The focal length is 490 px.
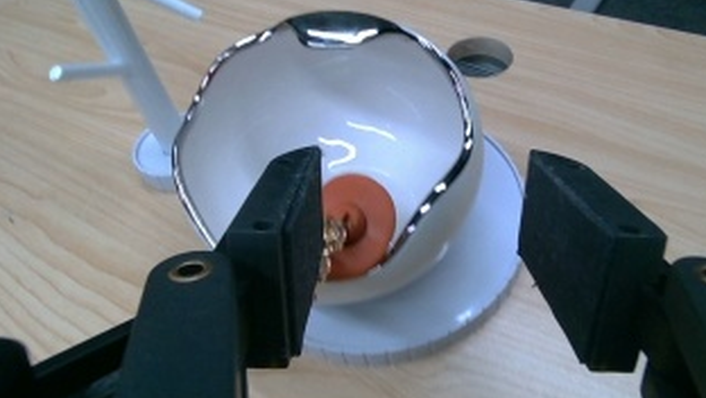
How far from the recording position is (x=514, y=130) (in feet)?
1.029

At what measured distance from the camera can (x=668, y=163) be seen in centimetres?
28.0

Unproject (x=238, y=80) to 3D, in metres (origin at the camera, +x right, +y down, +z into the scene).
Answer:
(-0.055, -0.058, 0.238)

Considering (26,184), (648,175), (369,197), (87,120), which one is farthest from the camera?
(87,120)

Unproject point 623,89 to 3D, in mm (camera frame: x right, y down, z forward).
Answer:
(185, -75, 320)

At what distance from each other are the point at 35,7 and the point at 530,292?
0.537 m

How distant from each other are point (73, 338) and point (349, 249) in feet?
0.583

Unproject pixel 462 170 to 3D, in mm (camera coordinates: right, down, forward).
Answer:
(42, -11, 185)

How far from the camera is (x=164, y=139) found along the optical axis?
317 millimetres

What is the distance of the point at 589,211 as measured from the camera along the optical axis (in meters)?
0.078

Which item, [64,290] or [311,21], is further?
[64,290]

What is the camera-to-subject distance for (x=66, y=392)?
6.8 centimetres

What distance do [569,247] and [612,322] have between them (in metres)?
0.014

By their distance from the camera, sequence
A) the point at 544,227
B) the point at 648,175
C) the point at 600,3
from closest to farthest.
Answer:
the point at 544,227
the point at 648,175
the point at 600,3

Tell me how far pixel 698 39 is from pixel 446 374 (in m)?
0.310

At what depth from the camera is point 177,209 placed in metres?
0.316

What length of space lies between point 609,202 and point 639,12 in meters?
1.600

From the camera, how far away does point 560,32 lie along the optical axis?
0.364 metres

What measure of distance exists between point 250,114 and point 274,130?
0.018 m

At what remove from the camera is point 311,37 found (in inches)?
8.12

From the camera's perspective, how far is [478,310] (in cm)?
23.2

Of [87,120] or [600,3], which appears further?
[600,3]
